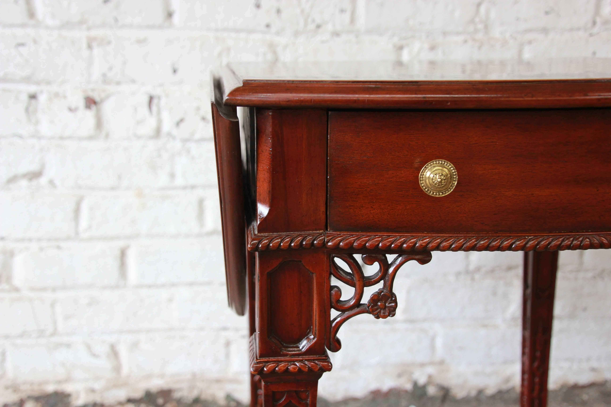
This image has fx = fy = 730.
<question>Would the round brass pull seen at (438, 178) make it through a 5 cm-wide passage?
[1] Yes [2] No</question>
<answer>[1]</answer>
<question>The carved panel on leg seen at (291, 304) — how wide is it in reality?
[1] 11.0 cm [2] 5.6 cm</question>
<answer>[2]</answer>
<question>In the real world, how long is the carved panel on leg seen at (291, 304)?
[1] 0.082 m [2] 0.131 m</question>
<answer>[1]</answer>
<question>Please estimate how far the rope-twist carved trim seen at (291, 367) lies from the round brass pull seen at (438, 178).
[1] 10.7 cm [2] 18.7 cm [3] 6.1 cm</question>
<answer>[2]</answer>
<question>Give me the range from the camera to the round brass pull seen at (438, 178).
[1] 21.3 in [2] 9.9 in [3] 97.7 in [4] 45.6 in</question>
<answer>[1]</answer>
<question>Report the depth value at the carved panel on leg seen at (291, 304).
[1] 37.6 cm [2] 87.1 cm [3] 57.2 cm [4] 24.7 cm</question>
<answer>[3]</answer>
